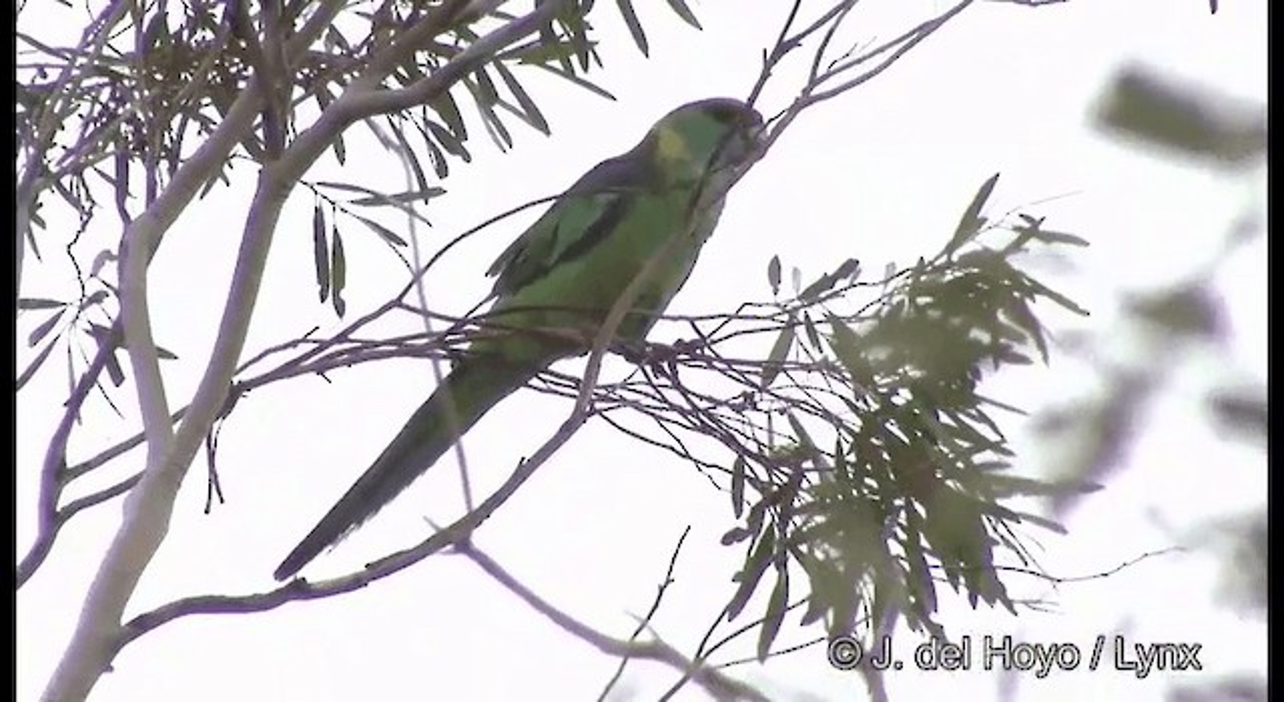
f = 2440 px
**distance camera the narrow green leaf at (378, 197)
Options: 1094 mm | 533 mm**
1094 mm

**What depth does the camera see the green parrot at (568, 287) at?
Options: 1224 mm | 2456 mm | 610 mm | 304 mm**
1224 mm

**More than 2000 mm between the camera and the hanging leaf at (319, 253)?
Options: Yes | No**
No

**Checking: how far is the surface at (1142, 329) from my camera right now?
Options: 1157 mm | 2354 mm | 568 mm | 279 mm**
568 mm

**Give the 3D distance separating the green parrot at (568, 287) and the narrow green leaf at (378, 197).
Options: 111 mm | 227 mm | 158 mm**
158 mm

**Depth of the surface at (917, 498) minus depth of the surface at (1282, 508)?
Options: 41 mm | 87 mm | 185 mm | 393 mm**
393 mm

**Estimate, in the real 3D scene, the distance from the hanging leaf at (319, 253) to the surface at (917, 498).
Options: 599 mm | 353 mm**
353 mm

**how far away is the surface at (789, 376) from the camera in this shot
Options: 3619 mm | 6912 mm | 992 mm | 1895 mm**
992 mm

